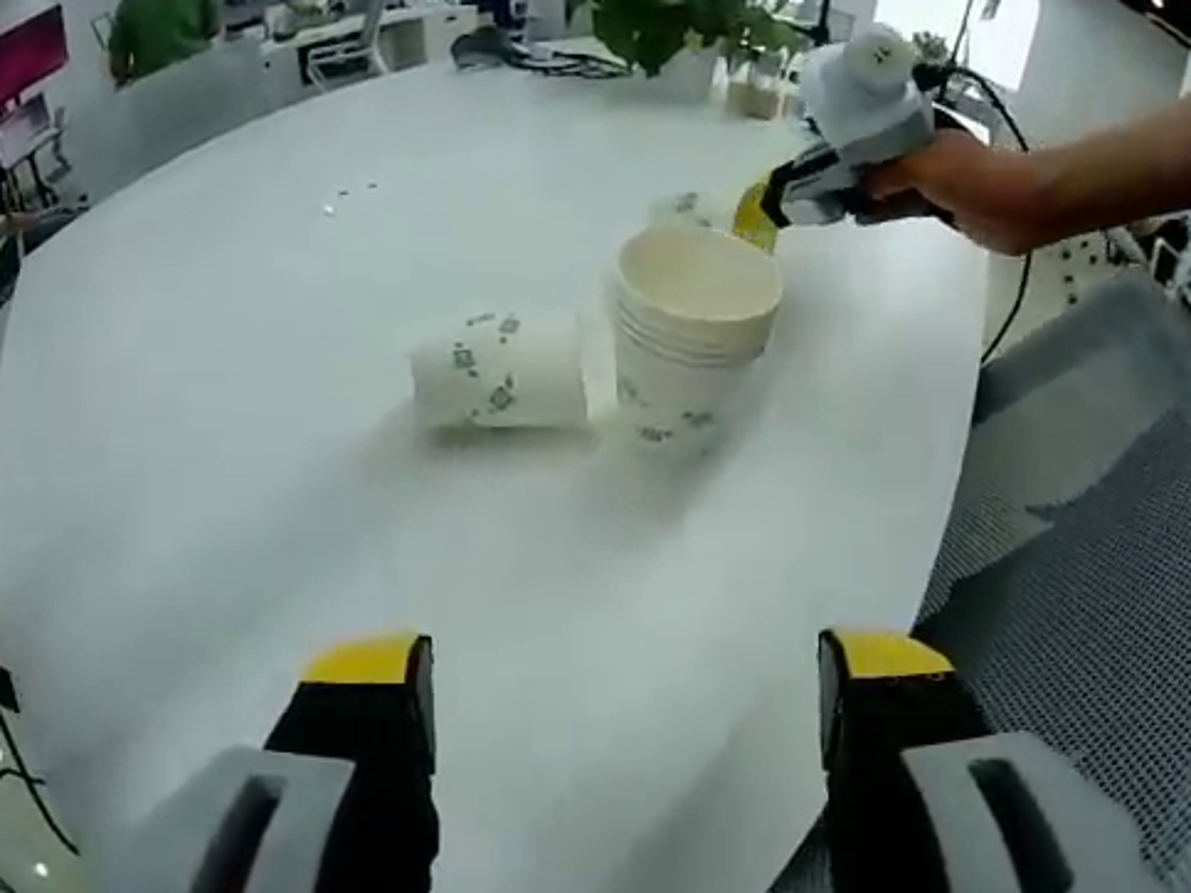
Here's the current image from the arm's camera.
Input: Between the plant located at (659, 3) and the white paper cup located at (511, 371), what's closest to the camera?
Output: The white paper cup.
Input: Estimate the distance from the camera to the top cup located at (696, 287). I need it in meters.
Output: 0.244 m.
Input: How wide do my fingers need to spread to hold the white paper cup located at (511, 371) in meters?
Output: 0.058 m.
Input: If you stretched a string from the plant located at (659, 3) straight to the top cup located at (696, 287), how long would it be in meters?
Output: 0.654 m.
